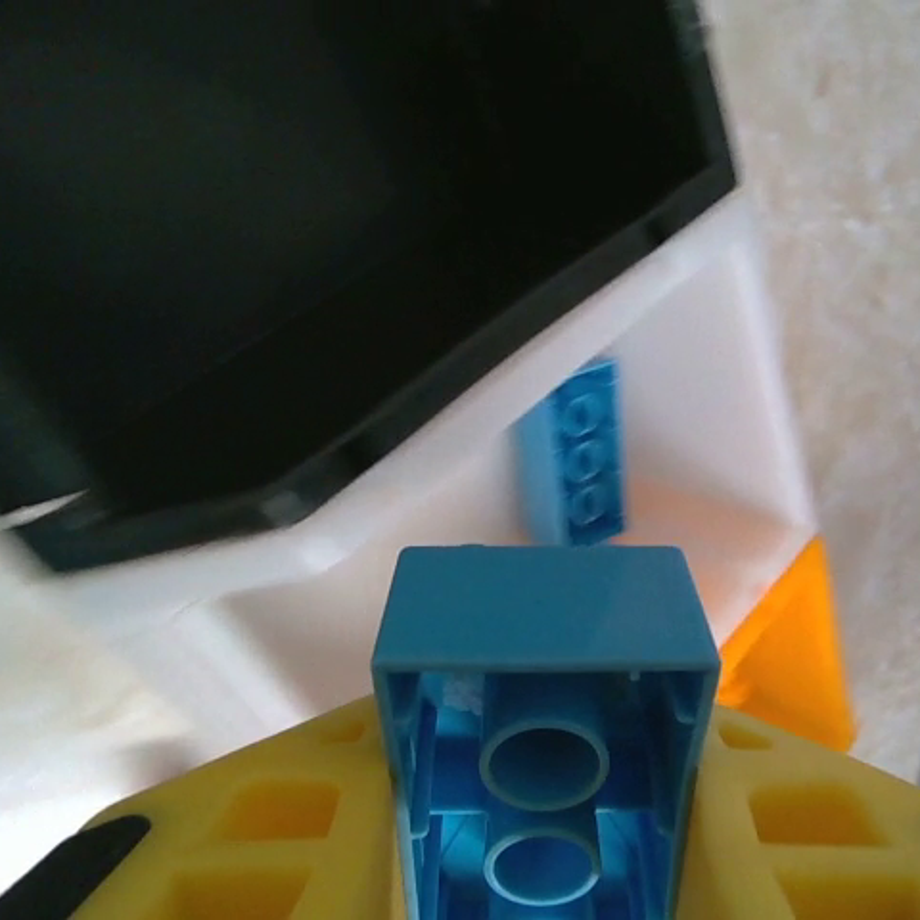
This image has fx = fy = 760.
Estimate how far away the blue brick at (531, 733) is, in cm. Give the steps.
Real size: about 3.0 cm
Edges: (384, 733), (702, 733)
Size in pixels = 702 - 384 = 318 px
Depth = focal length * real size / size in pixels = 760 * 3.0 / 318 = 7.2 cm
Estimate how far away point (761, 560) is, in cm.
24.7
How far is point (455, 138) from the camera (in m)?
0.22
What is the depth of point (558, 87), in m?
0.20
